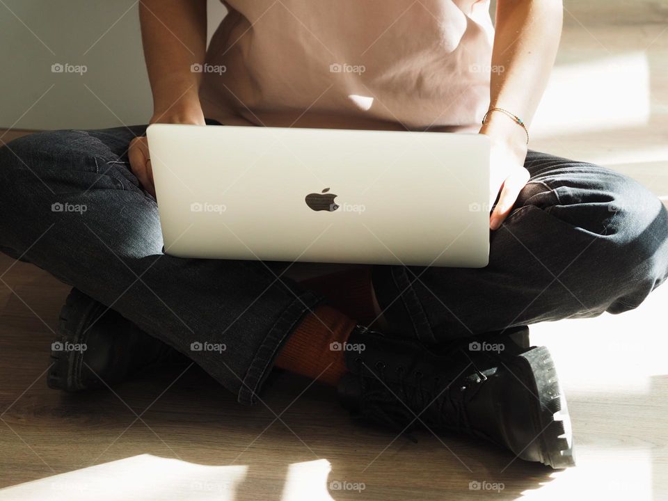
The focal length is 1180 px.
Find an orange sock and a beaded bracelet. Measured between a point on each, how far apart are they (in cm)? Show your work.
Orange sock: at (318, 346), depth ≈ 115.6 cm
Beaded bracelet: at (511, 116), depth ≈ 122.1 cm
Offset in the image plane ≈ 30.7 cm
Depth offset = 122.1 - 115.6 = 6.5 cm
Distance = √(offset in the image plane² + depth offset²) = √(30.7² + 6.5²) = 31.4 cm
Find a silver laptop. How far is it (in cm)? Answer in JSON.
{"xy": [322, 193], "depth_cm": 103.0}
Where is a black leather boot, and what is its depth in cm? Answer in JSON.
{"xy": [461, 391], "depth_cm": 111.0}
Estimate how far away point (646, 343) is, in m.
1.289
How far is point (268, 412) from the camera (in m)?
1.160
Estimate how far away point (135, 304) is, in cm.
114.4
